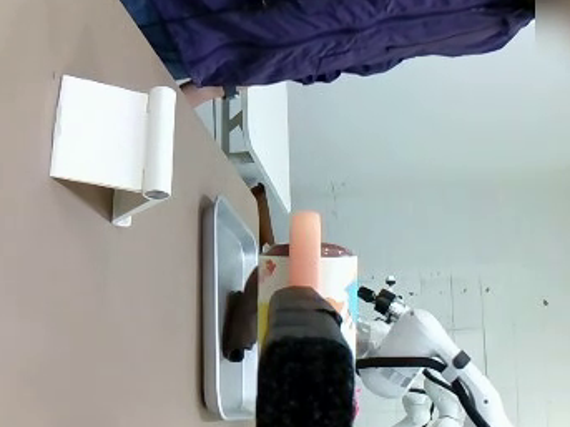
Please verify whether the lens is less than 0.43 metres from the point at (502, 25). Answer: no
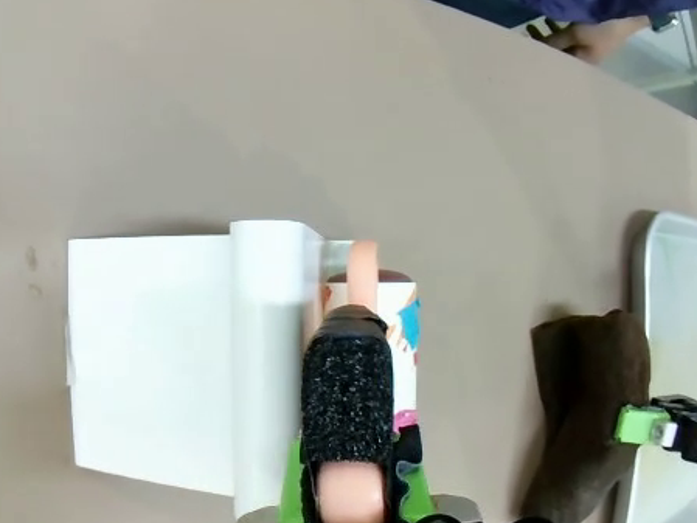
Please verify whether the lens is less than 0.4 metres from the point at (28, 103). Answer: yes
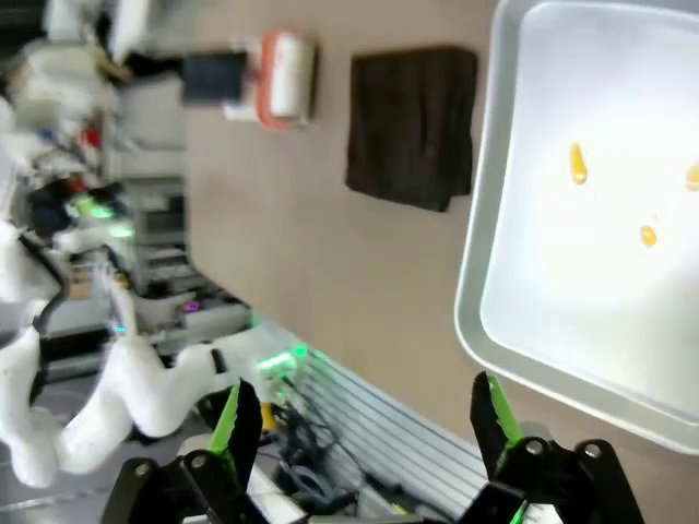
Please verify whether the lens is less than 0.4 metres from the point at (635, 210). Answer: yes
